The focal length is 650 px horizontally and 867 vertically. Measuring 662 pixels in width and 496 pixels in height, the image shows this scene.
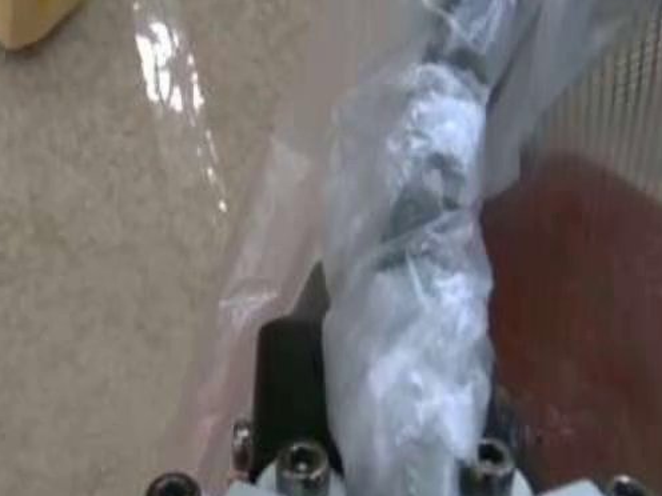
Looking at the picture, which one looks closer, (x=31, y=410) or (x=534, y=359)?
(x=534, y=359)

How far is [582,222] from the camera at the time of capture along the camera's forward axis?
212 mm

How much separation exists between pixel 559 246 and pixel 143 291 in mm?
313

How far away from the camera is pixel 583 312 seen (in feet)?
0.720

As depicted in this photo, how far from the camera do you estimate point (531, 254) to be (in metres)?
0.215

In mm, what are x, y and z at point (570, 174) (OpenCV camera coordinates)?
(74, -17, 207)

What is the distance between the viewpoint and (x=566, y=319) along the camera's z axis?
0.221 meters

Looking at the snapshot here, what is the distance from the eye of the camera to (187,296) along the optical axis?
0.456 metres

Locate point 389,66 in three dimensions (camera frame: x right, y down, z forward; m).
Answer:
(0.010, -0.024, 0.118)

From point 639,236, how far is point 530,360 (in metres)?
0.045

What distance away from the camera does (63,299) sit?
43.4 cm

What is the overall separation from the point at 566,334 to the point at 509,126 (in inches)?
4.30

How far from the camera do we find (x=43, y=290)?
43.3cm

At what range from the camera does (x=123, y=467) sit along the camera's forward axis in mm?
404

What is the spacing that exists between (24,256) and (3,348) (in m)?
0.052

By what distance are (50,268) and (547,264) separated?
1.137ft

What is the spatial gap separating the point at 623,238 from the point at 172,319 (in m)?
0.313

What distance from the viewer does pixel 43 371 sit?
41.3 centimetres

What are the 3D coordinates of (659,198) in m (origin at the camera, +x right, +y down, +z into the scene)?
(0.102, -0.011, 0.208)

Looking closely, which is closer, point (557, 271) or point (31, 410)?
point (557, 271)
